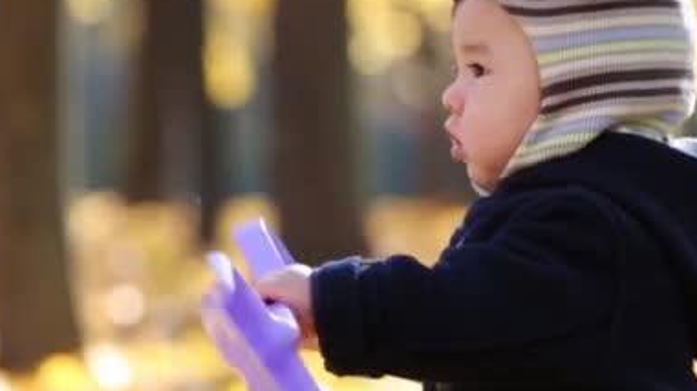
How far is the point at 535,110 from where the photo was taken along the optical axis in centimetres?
266

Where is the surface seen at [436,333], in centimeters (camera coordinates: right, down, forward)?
(11, 18, 249)

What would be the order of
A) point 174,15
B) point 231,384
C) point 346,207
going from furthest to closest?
point 174,15, point 346,207, point 231,384

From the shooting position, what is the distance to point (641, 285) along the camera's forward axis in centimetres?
258

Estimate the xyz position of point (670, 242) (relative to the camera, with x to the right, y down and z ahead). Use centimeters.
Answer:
(43, 6, 259)

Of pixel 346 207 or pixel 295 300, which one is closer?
pixel 295 300

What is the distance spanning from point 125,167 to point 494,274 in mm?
16800

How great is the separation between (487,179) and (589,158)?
0.19 m

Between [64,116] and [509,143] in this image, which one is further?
[64,116]

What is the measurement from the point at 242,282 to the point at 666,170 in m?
0.62

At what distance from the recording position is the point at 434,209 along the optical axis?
22.3 metres

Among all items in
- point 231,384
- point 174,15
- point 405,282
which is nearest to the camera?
point 405,282

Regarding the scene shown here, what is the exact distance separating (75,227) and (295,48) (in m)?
7.66

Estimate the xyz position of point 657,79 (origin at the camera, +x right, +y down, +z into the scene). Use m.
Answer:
(0.42, -0.16, 2.65)

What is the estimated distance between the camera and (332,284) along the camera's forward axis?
248cm

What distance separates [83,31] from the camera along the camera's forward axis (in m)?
45.9

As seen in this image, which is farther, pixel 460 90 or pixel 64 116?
pixel 64 116

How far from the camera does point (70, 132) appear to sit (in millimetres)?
8760

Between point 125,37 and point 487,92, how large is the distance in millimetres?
22992

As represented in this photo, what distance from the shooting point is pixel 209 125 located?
15.4 meters

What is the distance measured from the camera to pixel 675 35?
265 cm

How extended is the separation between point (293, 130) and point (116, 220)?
7.77 metres

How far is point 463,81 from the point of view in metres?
2.73
